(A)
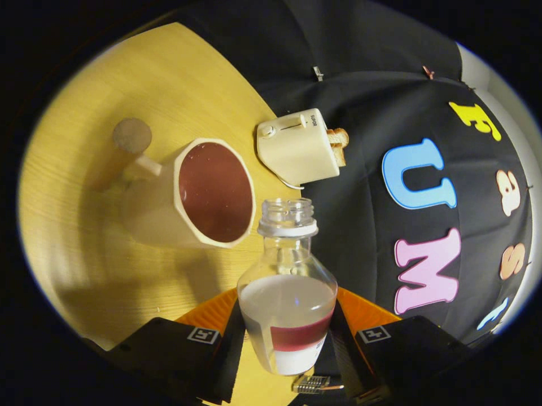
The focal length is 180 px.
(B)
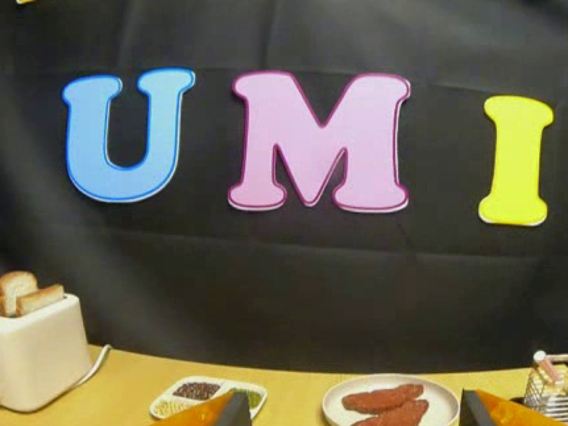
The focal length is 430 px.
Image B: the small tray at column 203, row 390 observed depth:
597 millimeters
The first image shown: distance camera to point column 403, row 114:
576 millimeters
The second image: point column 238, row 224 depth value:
807 millimeters
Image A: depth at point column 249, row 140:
397 millimeters
